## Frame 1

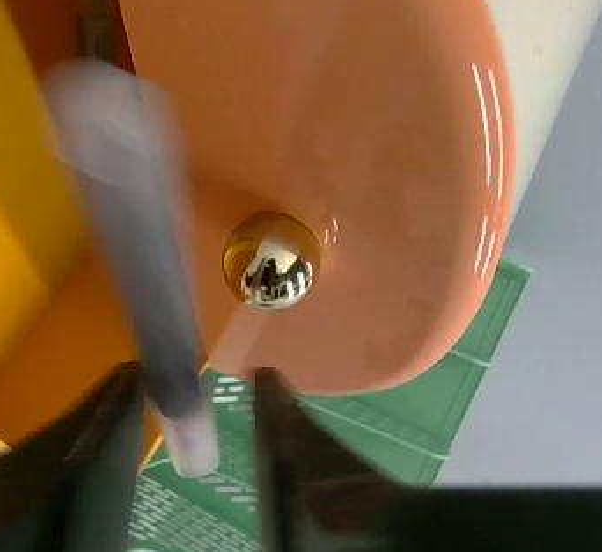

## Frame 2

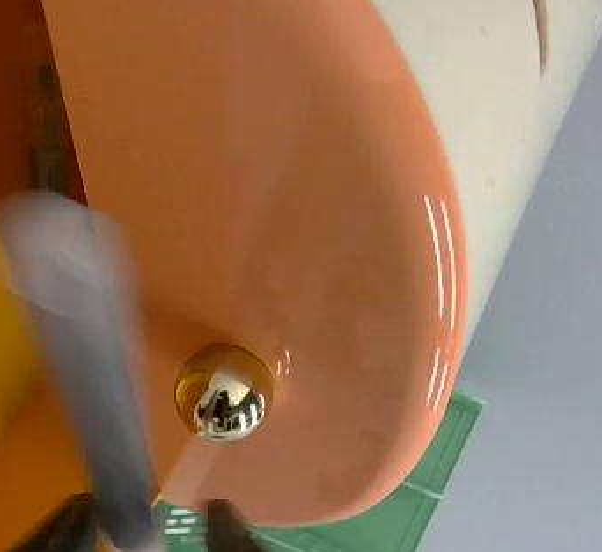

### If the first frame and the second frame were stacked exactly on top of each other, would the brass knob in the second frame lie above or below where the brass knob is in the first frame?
below

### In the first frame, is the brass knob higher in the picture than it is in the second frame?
yes

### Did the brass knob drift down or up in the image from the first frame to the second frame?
down

